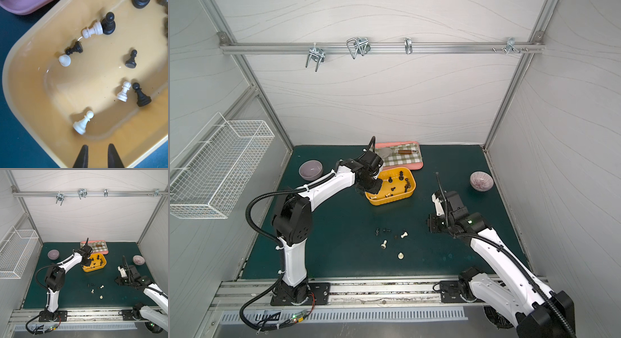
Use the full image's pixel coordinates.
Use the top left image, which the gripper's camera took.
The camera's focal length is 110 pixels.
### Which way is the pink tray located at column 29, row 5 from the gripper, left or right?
left

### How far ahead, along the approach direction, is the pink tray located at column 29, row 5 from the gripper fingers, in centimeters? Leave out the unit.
12.5

